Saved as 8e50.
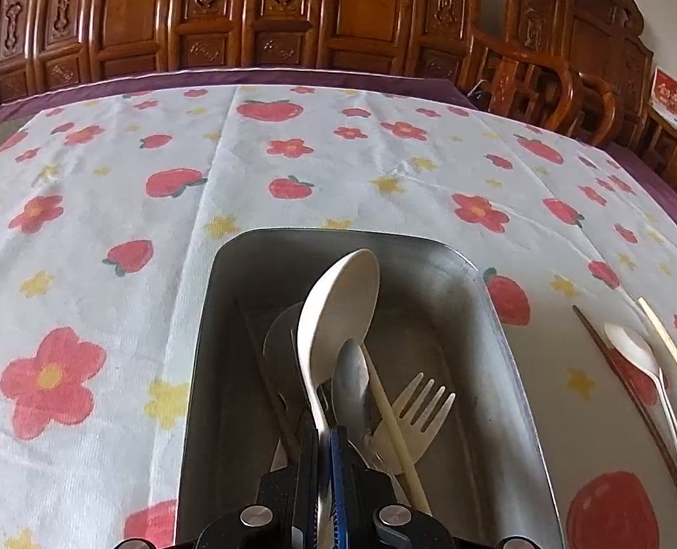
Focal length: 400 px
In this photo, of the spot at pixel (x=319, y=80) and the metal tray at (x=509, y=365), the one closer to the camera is the metal tray at (x=509, y=365).
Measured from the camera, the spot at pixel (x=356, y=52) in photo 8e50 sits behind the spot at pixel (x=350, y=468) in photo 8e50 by 973 mm.
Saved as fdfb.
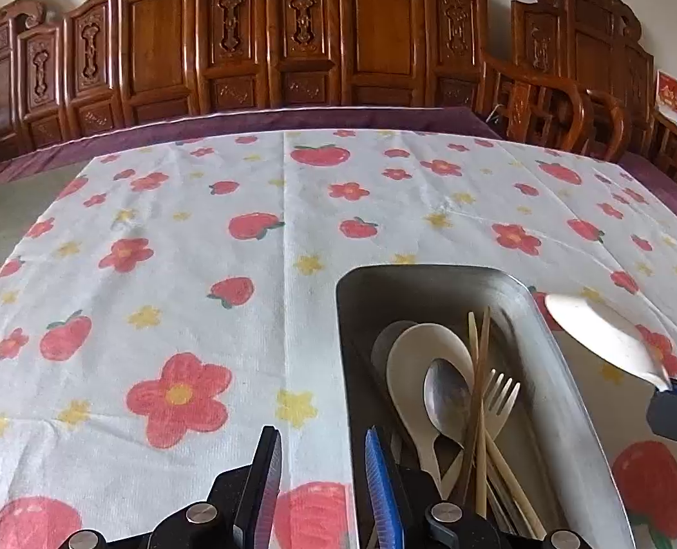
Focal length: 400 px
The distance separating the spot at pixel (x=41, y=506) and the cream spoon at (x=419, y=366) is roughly 237 mm.
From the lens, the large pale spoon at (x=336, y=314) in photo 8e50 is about 147 mm away.
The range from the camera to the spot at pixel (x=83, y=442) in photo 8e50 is 144 mm.
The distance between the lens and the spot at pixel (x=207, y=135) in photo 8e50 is 384 mm.
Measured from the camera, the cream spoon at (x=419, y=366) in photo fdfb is 205 mm away.
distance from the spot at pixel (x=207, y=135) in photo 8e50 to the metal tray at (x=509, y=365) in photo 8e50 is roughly 364 mm
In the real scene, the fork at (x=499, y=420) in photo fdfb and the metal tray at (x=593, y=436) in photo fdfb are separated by 63 mm, point to point.
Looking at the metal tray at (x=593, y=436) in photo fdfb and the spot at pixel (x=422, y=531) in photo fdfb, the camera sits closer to the spot at pixel (x=422, y=531) in photo fdfb.
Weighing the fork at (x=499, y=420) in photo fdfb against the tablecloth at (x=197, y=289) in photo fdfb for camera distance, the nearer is the fork.
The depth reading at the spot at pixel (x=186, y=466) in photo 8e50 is 100 mm.
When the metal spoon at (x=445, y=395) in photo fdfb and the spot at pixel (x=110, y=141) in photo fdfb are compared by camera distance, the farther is the spot at pixel (x=110, y=141) in photo fdfb.
